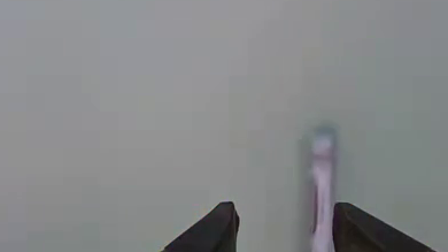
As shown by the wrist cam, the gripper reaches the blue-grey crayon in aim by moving down.
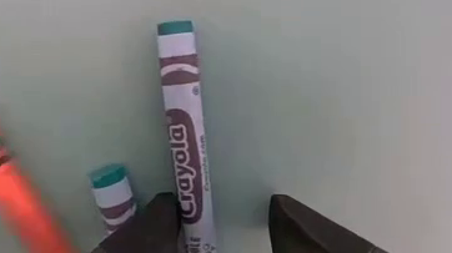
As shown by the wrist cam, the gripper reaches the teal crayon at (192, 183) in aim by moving up.
